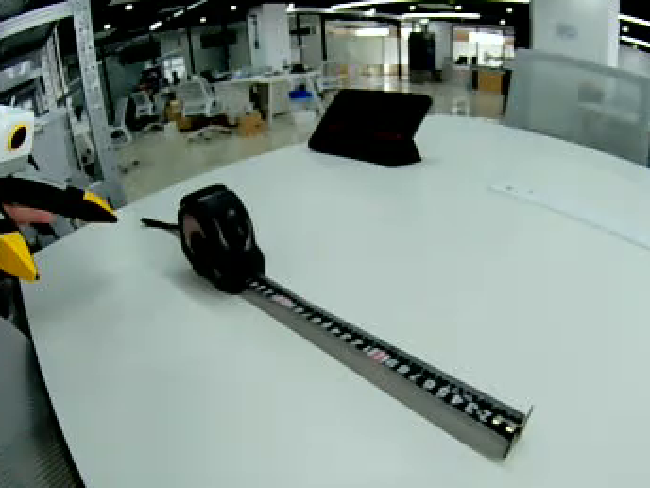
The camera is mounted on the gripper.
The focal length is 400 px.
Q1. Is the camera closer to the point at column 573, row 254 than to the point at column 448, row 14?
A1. yes

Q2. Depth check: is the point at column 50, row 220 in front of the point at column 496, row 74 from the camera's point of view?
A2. yes

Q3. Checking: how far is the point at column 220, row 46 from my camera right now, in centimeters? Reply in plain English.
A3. It's roughly 565cm from the lens.

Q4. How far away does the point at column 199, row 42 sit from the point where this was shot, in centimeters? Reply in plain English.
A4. 551cm, roughly.

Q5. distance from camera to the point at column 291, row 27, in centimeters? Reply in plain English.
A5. Approximately 564cm.

